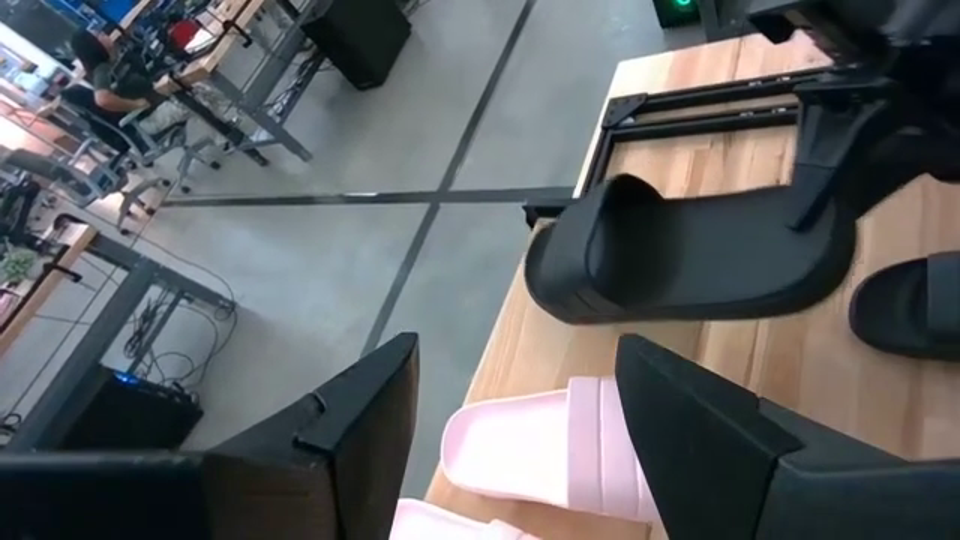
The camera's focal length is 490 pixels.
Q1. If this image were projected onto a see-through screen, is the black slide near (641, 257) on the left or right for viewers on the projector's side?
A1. Right

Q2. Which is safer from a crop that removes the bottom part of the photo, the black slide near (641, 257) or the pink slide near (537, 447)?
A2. The black slide

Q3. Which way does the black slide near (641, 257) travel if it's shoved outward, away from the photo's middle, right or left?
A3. Right

